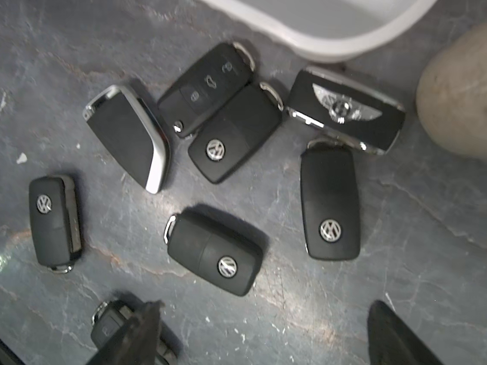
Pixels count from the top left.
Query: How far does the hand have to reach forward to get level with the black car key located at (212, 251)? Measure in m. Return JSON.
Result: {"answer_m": 0.075}
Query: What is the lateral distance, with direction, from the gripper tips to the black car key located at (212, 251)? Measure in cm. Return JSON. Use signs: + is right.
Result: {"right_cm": -3.4}
